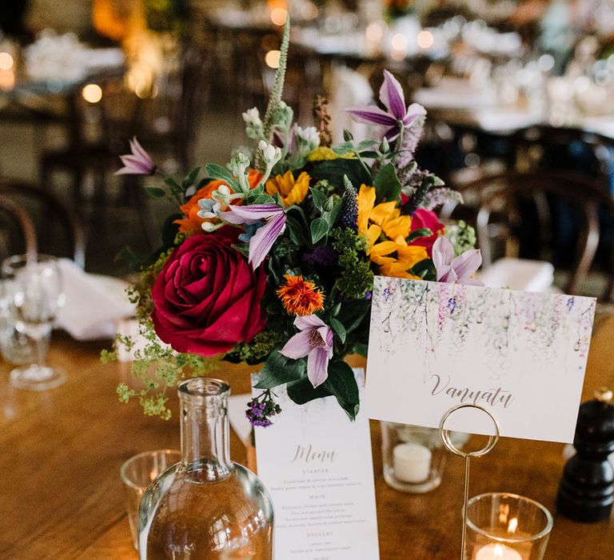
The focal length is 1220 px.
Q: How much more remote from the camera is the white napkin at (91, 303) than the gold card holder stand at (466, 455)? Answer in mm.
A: 532
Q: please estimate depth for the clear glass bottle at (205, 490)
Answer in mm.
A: 793
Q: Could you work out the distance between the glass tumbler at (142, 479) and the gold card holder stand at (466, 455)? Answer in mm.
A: 258
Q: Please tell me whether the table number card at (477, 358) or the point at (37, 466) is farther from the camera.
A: point at (37, 466)
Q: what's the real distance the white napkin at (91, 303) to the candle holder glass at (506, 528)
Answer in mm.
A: 635
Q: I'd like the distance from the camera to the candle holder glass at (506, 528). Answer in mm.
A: 862
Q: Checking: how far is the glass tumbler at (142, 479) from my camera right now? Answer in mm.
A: 927
